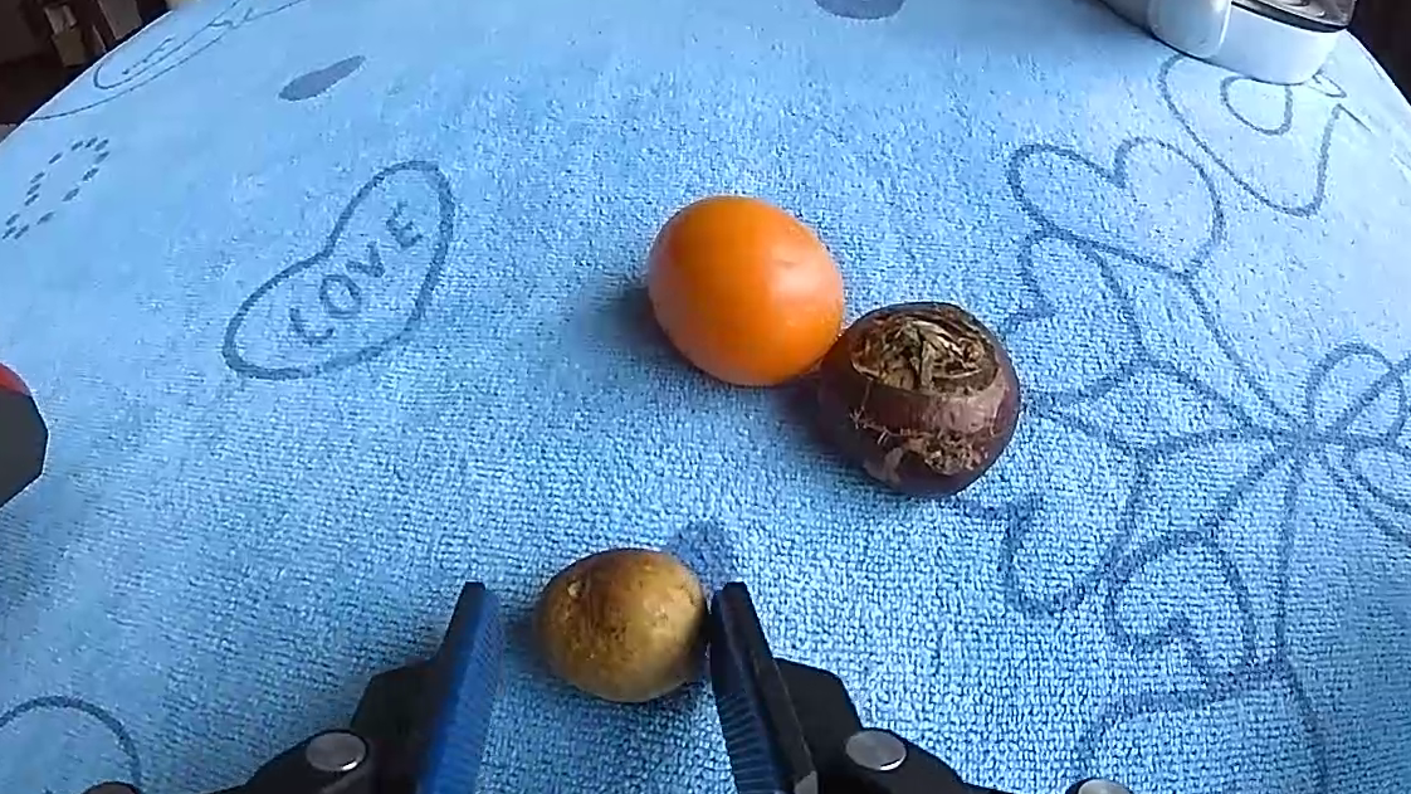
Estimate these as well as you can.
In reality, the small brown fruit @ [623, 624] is 1.0 inches wide.
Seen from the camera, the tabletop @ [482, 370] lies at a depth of 6.8 inches.
